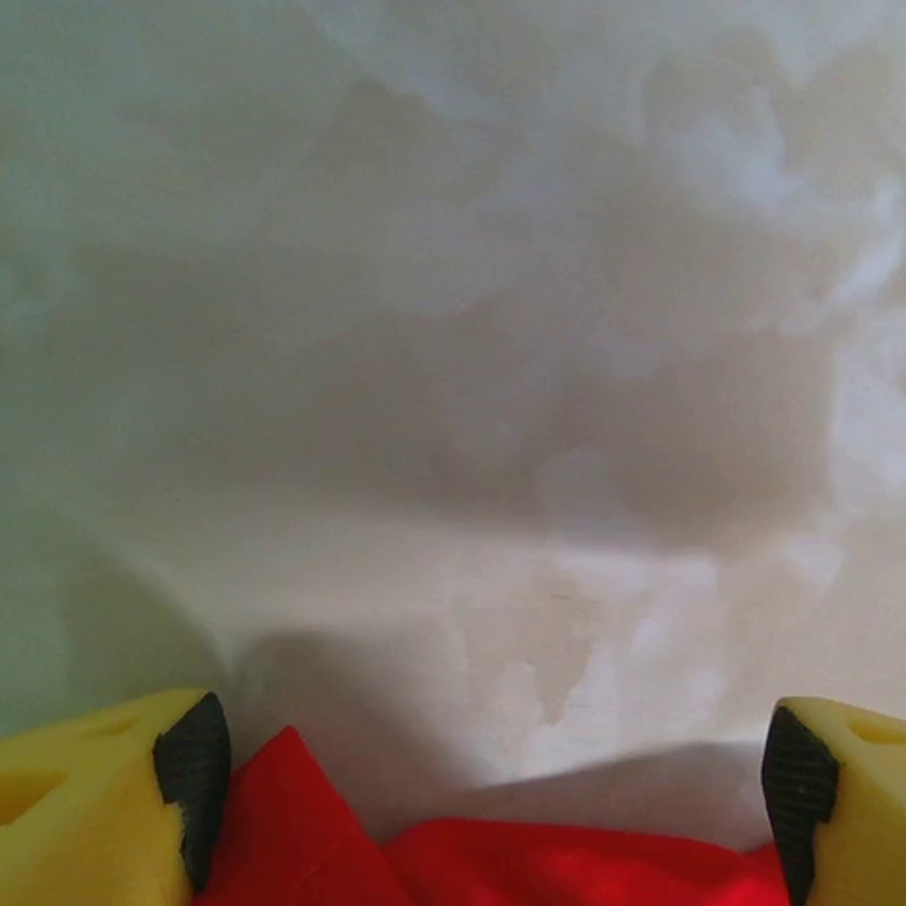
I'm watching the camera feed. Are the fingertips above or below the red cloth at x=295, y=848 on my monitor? Above.
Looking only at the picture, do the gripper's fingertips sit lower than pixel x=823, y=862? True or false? False.
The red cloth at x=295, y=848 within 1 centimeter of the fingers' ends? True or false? False.
